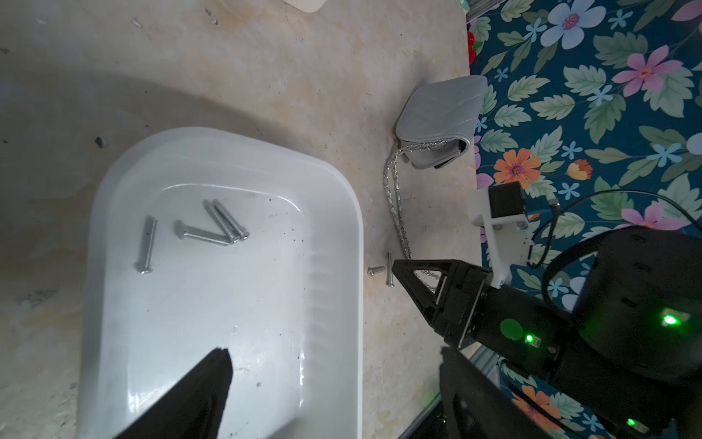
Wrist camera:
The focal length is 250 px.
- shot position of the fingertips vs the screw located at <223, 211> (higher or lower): lower
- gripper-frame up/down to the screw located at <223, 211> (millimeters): 8 up
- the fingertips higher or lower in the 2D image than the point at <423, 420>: higher
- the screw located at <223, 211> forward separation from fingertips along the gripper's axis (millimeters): 110
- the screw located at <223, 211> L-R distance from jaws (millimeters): 91 left
